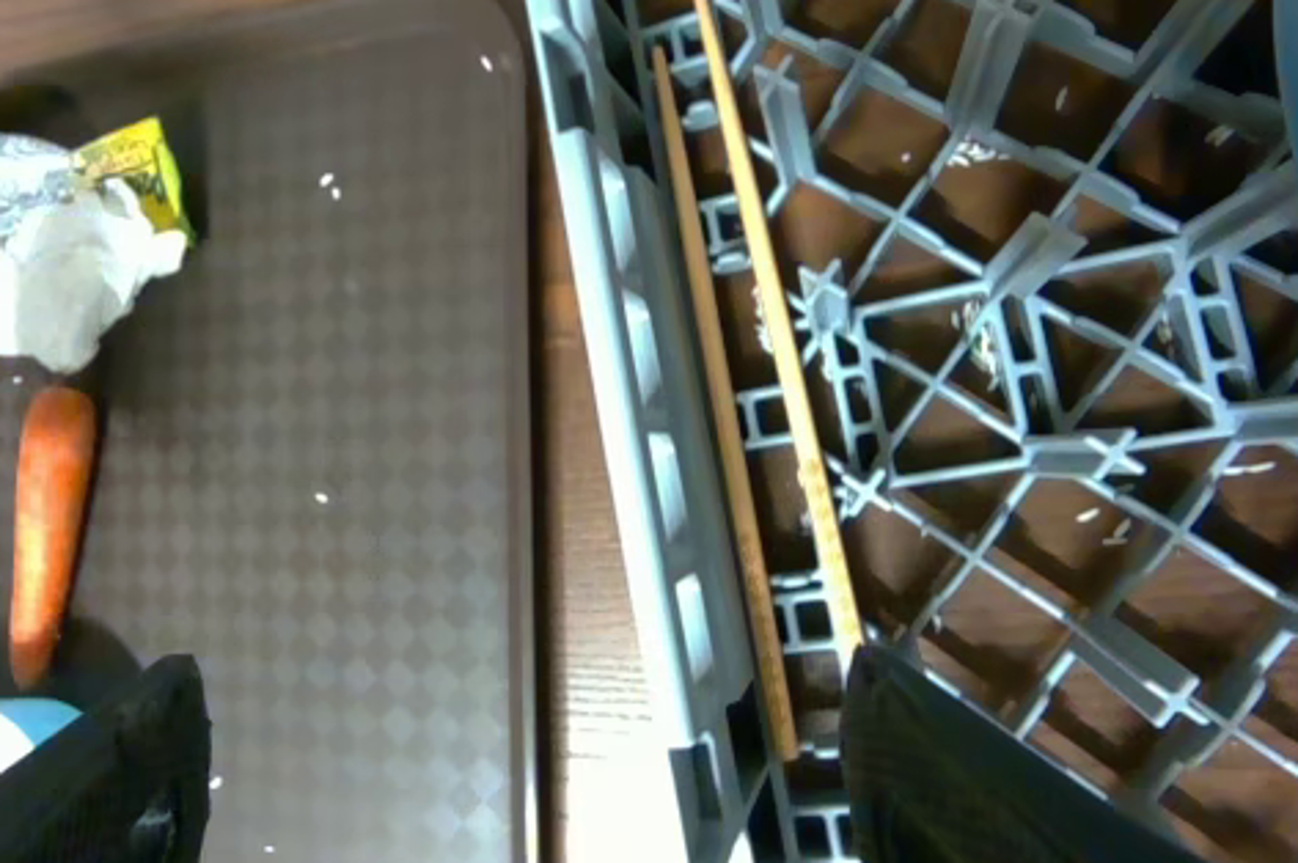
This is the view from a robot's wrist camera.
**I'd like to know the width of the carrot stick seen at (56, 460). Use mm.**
27

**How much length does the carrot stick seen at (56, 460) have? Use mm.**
134

